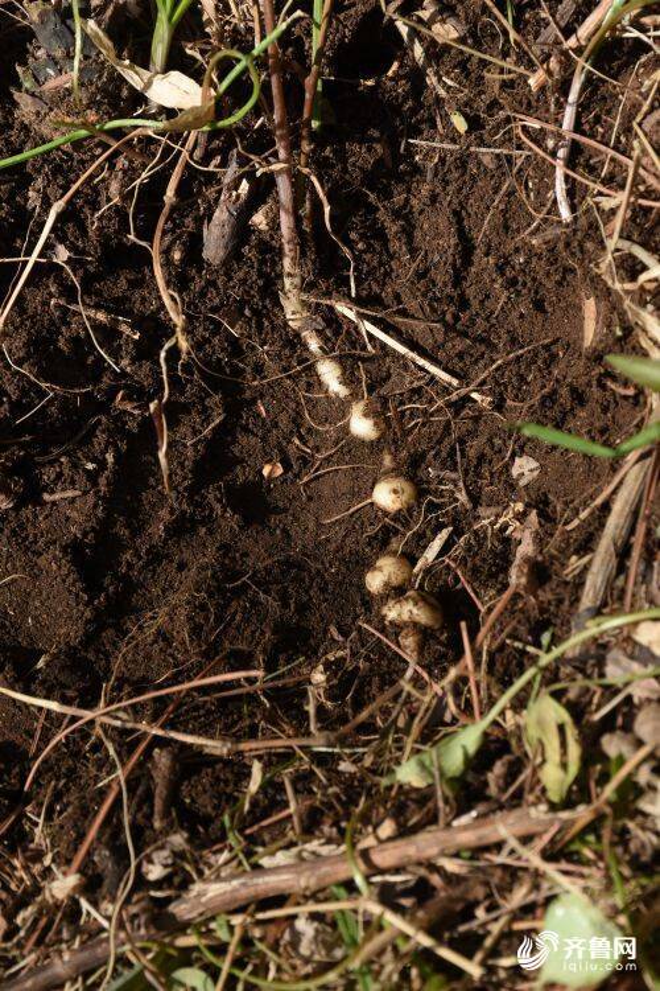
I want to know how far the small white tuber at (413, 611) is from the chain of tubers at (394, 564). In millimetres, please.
Close to 19 mm.

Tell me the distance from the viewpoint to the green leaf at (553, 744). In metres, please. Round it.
The camera is 0.30 m from the green leaf at (553, 744).

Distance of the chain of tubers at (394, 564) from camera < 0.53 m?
yes

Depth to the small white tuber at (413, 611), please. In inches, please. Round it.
14 in, roughly.

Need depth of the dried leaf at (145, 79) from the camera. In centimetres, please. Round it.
Approximately 37 cm.

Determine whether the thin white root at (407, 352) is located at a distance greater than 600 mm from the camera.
no

